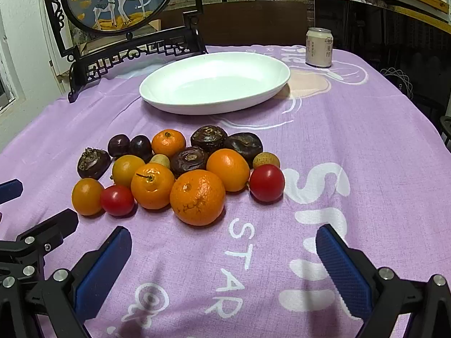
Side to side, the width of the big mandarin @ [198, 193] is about 4 cm.
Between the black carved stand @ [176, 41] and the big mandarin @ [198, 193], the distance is 52 cm.
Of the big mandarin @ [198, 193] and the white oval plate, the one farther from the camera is the white oval plate.
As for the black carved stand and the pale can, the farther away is the black carved stand.
